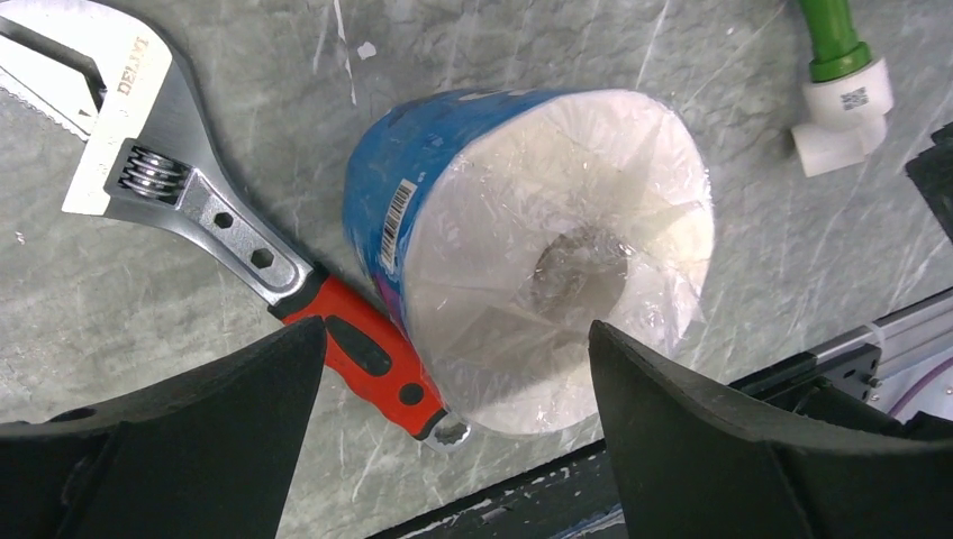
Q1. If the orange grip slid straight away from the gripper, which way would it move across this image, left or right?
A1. Left.

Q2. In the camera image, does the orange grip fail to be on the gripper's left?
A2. No.

